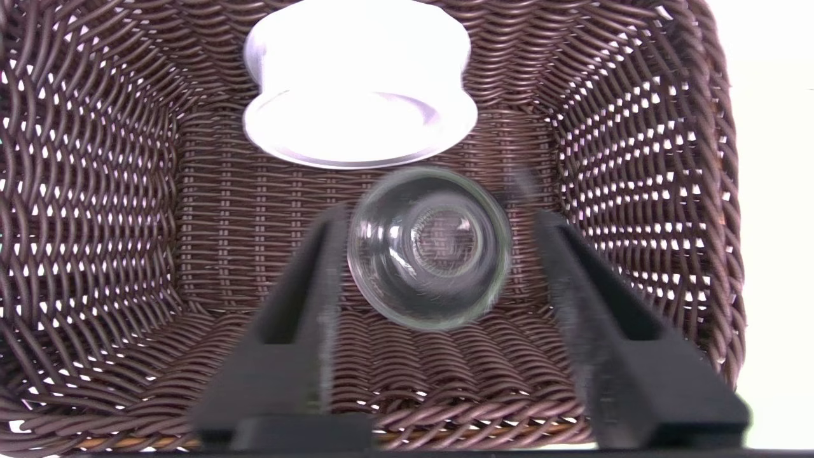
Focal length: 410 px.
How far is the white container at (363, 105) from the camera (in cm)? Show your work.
Physical size ≈ 8.5 cm
Edge pixels: (259, 84), (461, 84)
Size in the image = 461 − 259 = 202 px
Distance = focal length × physical size / size in the image = 410 × 8.5 / 202 = 17.3 cm
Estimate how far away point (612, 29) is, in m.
0.20
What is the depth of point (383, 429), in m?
0.15
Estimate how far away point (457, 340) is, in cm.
20.9
